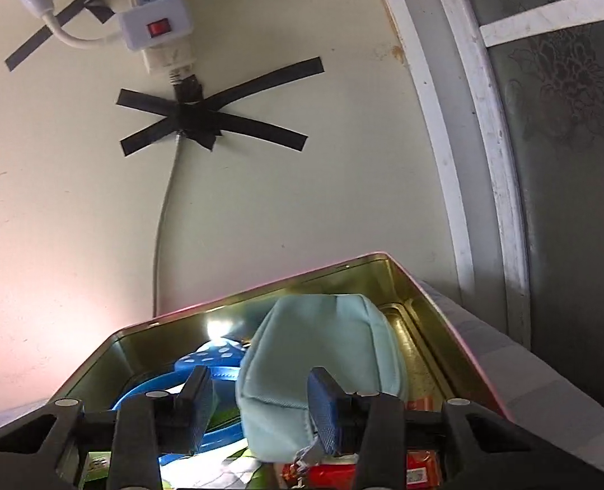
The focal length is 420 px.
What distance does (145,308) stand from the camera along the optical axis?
1.488ft

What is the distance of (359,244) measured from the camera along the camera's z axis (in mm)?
487

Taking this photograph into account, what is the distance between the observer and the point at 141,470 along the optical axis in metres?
0.06

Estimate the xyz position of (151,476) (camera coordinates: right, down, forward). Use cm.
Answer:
(-2.4, 3.8, 5.8)

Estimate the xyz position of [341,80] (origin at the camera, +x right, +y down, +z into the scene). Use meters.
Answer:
(0.047, -0.185, 0.442)

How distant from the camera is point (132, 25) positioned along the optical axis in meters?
0.33

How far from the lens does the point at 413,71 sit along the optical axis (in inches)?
17.47

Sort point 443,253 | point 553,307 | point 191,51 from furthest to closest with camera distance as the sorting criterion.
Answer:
point 443,253 > point 553,307 > point 191,51

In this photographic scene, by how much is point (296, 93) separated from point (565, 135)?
0.28 meters

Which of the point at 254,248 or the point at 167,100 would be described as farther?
the point at 254,248

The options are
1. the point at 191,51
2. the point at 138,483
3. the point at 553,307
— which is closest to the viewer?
the point at 138,483

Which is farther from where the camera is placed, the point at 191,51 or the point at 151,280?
the point at 151,280

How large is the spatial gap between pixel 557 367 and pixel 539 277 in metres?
0.12

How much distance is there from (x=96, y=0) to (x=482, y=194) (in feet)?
1.61

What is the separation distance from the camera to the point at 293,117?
0.44 meters

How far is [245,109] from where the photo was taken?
0.43 meters

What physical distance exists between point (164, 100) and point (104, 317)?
10.17 inches

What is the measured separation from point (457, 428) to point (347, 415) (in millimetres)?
29

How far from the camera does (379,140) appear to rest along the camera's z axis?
465 millimetres

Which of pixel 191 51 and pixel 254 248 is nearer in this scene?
pixel 191 51

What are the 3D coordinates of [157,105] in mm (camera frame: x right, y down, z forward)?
(-150, -151, 406)

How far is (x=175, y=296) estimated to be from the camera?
0.46 m

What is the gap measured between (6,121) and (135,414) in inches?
17.99
